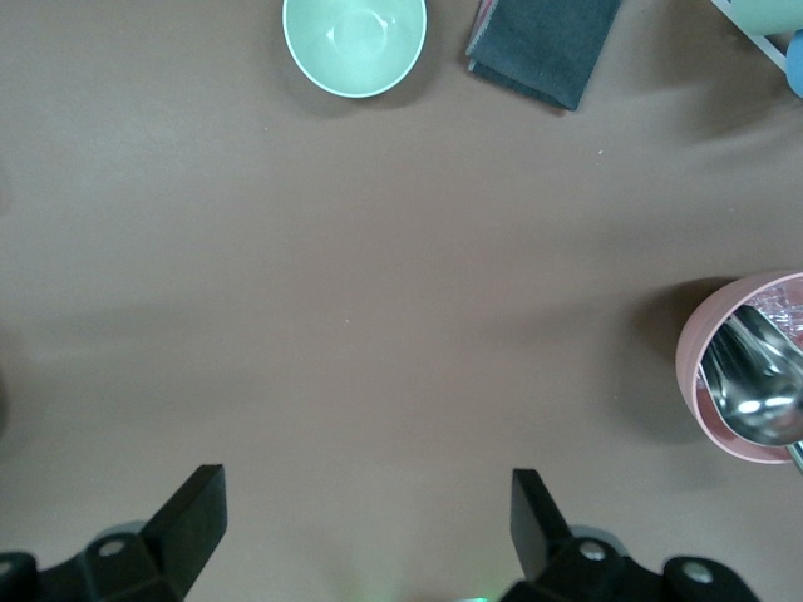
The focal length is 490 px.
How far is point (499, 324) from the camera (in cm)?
53.0
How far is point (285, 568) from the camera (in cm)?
61.3
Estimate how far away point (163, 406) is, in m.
0.552
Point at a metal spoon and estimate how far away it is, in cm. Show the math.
Position in the image: (750, 364)
Endpoints: (752, 307), (752, 442)
Span in pixels = 442 - 307 = 135 px
Physical span ≈ 13.1 cm
Distance = focal length * physical span / span in pixels = 490 * 13.1 / 135 = 47.5 cm
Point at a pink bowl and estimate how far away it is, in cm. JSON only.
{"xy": [715, 310], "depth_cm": 46.4}
